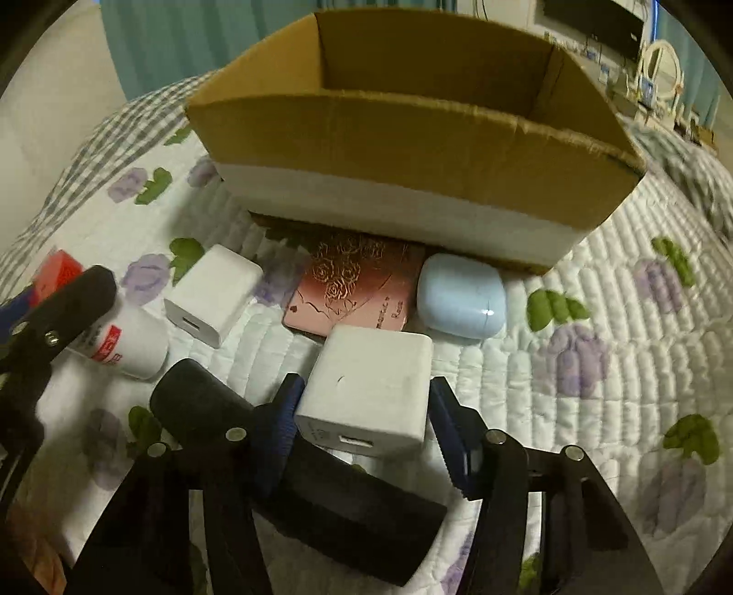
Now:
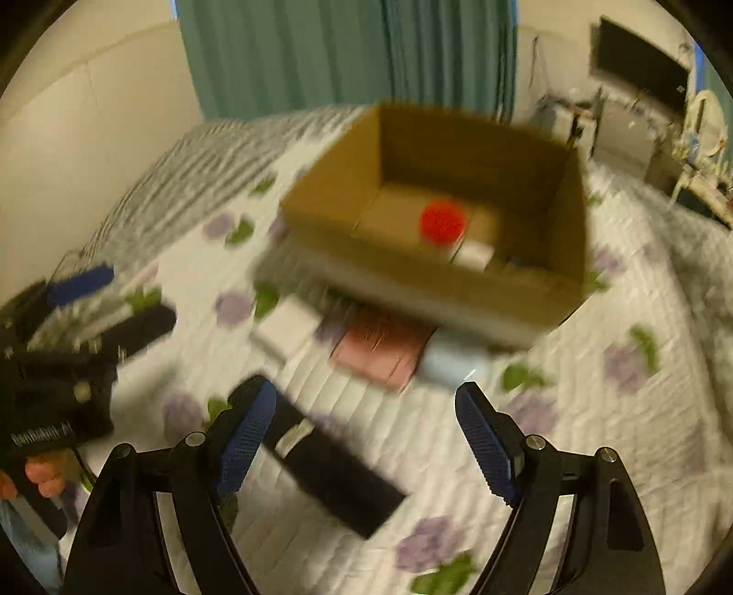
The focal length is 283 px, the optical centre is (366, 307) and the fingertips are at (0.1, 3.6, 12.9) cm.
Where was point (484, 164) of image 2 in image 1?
[446, 65]
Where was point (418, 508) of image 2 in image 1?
[461, 520]
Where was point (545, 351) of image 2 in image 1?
[567, 274]
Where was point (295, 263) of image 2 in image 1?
[223, 207]
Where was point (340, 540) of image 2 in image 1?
[359, 591]
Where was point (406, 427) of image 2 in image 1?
[415, 394]
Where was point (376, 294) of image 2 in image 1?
[337, 211]
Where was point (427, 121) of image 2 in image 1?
[374, 18]
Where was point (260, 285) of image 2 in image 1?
[178, 245]
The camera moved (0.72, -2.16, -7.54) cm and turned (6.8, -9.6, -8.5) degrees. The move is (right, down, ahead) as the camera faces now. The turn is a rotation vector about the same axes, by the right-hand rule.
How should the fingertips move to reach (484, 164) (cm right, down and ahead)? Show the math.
Match in image 1: (446, 65)
Lens distortion: too large to triangulate
Estimated depth ≈ 26.1 cm
Right of the camera ≈ 12.9 cm
Down from the camera ≈ -15.6 cm
From the fingertips = (right, down, depth) − fingertips = (12.9, -15.6, 26.1) − (0.1, 3.6, 12.9) = (12.8, -19.2, 13.2) cm
Would the fingertips close on that exact spot? no
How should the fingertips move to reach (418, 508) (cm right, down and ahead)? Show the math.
Match in image 1: (461, 520)
Lens distortion: large, but it mostly cancels out here
Corrected for the turn = (461, 520) rotated by (-6.8, 9.6, 8.5) degrees = (489, 615)
Shift in y = 615 − 508 = 107 px
Pixels from centre = 615 − 307 = 308 px
Depth = (focal length × move down − pixels from centre × move ahead) ÷ shift = (283 × (-2.16) − 308 × (-7.54)) ÷ 107 = (-611.28 − (-2322.32)) ÷ 107 = 1711.04 ÷ 107 = 16.0 cm
Right of the camera ≈ 3.7 cm
Down from the camera ≈ 14.1 cm
From the fingertips = (right, down, depth) − fingertips = (3.7, 14.1, 16.0) − (0.1, 3.6, 12.9) = (3.6, 10.5, 3.1) cm
Would the fingertips close on that exact spot? no
